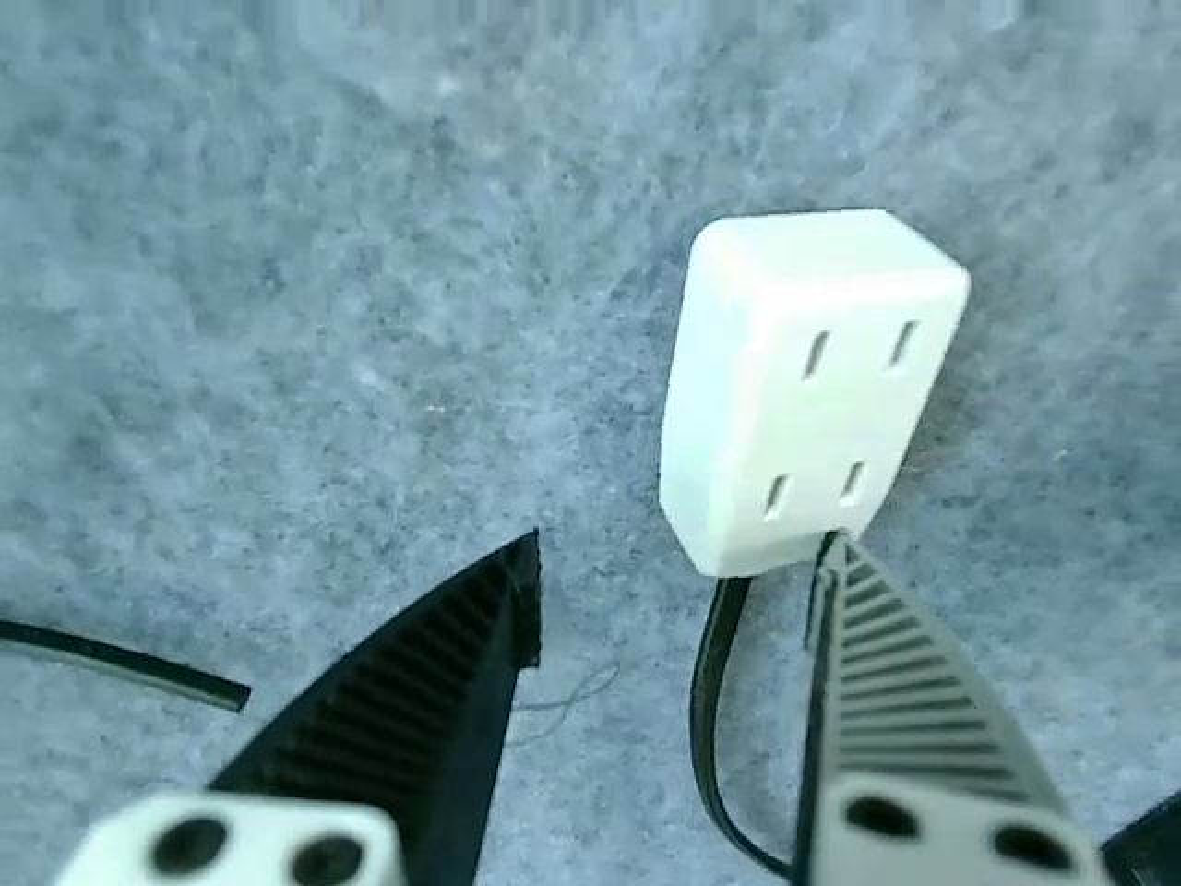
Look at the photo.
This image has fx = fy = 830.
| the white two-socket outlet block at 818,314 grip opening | 3.2 cm |
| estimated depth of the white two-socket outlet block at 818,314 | 9.4 cm |
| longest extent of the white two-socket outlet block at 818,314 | 5.0 cm |
